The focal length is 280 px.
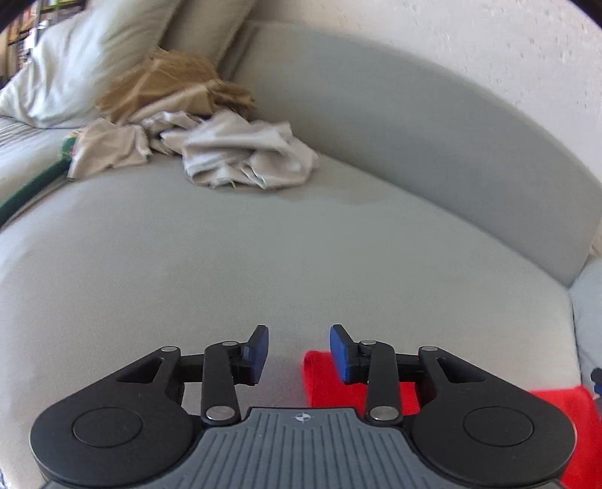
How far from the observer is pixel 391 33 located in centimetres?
44.0

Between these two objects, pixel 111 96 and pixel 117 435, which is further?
pixel 111 96

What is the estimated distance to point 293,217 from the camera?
0.304 m

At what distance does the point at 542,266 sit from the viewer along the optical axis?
40.3 centimetres

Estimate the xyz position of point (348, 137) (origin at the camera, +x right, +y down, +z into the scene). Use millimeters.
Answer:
(80, -231, 472)

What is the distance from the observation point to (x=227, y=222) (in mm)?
272

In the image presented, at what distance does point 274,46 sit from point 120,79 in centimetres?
32.3

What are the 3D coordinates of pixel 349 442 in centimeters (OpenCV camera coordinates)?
(0.9, 3.7, 5.0)

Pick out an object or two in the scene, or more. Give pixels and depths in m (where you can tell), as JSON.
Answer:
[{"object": "pale pillow", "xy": [68, 75]}, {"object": "grey sofa seat", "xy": [263, 263], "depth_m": 0.244}, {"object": "green strip", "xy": [30, 188]}, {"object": "red garment", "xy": [331, 384]}]

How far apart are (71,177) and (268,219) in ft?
0.953

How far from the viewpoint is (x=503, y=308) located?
285mm

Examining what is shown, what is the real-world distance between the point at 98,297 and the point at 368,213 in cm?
30.9

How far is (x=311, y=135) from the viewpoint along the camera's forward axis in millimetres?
491

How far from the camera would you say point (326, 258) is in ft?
0.881

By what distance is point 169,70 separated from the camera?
1.268 ft

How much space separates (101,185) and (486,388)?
39.1 centimetres

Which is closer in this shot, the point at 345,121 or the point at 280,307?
the point at 280,307
